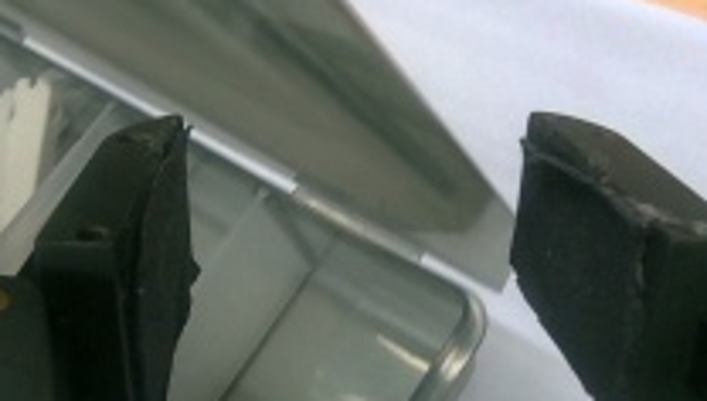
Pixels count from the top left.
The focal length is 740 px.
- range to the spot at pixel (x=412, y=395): 16.4cm
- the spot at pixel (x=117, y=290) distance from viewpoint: 7.5cm
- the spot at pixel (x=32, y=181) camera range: 18.5cm
